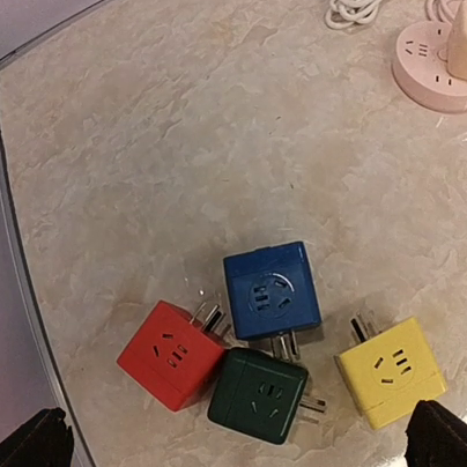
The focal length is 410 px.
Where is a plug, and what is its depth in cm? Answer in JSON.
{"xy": [173, 356], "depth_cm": 27.3}
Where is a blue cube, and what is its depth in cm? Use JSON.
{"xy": [273, 302], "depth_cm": 27.2}
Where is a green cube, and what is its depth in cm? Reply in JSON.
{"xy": [256, 400], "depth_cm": 25.7}
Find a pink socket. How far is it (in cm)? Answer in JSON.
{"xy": [422, 76], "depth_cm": 33.6}
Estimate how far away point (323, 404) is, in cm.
27.8
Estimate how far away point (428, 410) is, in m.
0.09
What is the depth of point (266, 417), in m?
0.25
